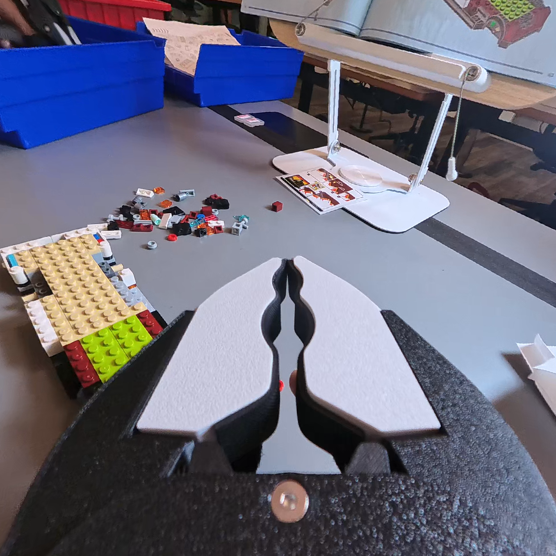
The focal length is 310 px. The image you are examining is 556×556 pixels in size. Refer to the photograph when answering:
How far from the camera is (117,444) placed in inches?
2.44

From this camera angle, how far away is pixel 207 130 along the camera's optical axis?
0.525 m

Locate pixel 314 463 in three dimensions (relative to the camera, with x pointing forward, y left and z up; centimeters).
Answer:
(17.0, -2.0, -10.1)

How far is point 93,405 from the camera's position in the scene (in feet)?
0.228

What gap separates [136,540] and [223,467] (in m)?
0.016

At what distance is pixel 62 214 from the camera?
1.009 ft

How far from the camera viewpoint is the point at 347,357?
7.9 cm

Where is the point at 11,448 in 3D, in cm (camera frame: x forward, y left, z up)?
(16.0, 13.1, -8.4)

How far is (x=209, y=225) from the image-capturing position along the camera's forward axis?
31.8 centimetres

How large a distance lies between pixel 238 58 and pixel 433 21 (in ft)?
1.404

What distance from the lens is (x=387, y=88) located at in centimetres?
157.0

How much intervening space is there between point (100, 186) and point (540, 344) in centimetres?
43.8

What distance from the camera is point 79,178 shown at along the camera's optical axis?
0.361 meters

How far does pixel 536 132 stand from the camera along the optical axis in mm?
1358

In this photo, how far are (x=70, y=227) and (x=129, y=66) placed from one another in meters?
0.321

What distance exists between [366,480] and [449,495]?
15mm

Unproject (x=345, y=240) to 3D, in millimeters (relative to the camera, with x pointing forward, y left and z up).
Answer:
(336, -73, 40)
